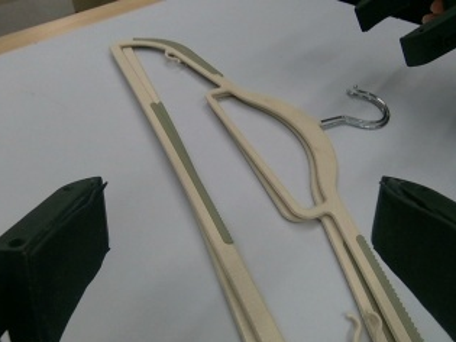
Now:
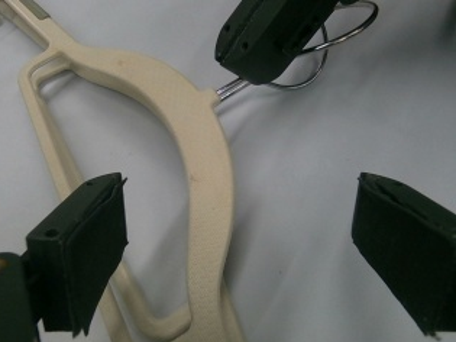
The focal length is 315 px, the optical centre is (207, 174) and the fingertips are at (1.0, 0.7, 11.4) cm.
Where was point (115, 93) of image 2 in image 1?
[260, 111]
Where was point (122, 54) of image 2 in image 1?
[266, 96]
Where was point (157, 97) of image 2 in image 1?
[291, 118]
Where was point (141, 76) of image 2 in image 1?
[279, 108]
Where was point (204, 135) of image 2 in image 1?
[321, 136]
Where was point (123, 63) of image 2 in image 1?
[268, 100]
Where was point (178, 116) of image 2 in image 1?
[306, 124]
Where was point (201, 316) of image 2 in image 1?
[330, 198]
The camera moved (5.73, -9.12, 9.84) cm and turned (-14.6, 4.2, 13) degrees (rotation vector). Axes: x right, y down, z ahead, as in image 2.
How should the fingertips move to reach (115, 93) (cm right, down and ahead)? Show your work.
Same point in image 1: (260, 111)
Lens distortion: small
Corrected for the turn = (260, 111) rotated by (14.6, -4.2, -13) degrees = (214, 14)
Parallax in x = 214 - 115 = 99 px
Pixels from centre = 214 - 207 = 7 px
Depth = (focal length × move right - pixels from centre × move ahead) / parallax = (315 × 5.73 - 7 × 9.84) / 99 = (1804.95 - 68.88) / 99 = 1736.07 / 99 = 17.5 cm
Right of the camera = (x - centre x) × depth / focal length = (115 - 207) × 17.5 / 315 = -5.1 cm
Down from the camera = (y - centre y) × depth / focal length = (93 - 174) × 17.5 / 315 = -4.5 cm
From the fingertips = (right, down, depth) - fingertips = (-5.1, -4.5, 17.5) - (1.0, 0.7, 11.4) = (-6.1, -5.2, 6.1) cm
Is that point where the fingertips would close? no
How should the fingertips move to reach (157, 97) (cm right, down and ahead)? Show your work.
Same point in image 1: (291, 118)
Lens distortion: small
Corrected for the turn = (291, 118) rotated by (14.6, -4.2, -13) degrees = (248, 15)
Parallax in x = 248 - 157 = 91 px
Pixels from centre = 248 - 207 = 41 px
Depth = (focal length × move right - pixels from centre × move ahead) / parallax = (315 × 5.73 - 41 × 9.84) / 91 = (1804.95 - 403.44) / 91 = 1401.51 / 91 = 15.4 cm
Right of the camera = (x - centre x) × depth / focal length = (157 - 207) × 15.4 / 315 = -2.4 cm
Down from the camera = (y - centre y) × depth / focal length = (97 - 174) × 15.4 / 315 = -3.8 cm
From the fingertips = (right, down, depth) - fingertips = (-2.4, -3.8, 15.4) - (1.0, 0.7, 11.4) = (-3.4, -4.5, 4.0) cm
Is that point where the fingertips would close? no
